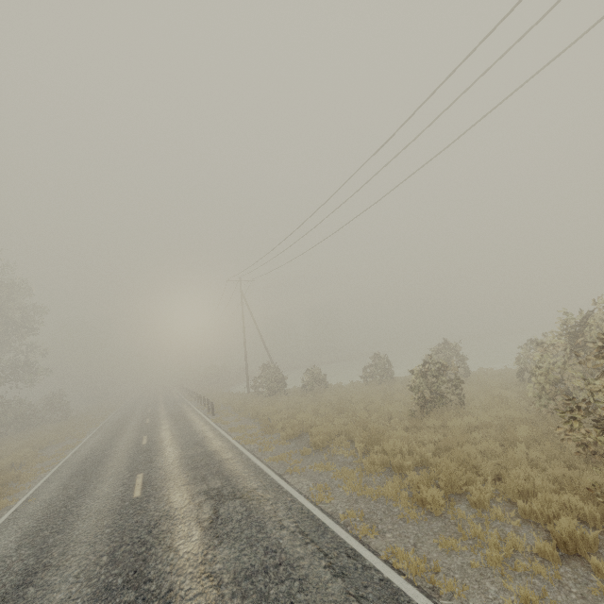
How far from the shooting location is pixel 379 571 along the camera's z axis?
4.64 metres

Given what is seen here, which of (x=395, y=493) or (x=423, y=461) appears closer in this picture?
(x=395, y=493)

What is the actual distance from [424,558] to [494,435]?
604 centimetres

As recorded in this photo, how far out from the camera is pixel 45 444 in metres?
19.3

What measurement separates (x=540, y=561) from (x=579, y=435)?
2.48 m

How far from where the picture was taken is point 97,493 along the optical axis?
9.54m

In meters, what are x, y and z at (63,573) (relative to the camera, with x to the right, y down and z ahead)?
(-4.49, 5.11, 5.69)

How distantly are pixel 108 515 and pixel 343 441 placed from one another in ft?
23.7

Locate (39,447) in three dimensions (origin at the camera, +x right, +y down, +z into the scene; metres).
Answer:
(-17.19, 9.54, 19.75)

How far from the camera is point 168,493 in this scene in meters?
8.62

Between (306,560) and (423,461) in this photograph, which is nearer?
(306,560)

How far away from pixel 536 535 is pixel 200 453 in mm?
10917

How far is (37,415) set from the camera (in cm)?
3103

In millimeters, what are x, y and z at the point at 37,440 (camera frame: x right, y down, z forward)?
(-18531, 9678, 21141)

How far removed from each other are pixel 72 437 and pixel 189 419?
934 cm

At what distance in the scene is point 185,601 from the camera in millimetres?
4512

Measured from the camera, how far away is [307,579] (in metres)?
4.62

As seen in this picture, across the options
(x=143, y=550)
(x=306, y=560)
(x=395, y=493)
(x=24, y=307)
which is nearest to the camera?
(x=306, y=560)

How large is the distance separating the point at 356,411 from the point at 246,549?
9.47 m

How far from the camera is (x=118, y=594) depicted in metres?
4.88

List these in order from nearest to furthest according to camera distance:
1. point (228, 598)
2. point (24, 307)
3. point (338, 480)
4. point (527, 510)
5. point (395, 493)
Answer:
point (228, 598) → point (527, 510) → point (395, 493) → point (338, 480) → point (24, 307)

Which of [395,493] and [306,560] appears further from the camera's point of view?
[395,493]
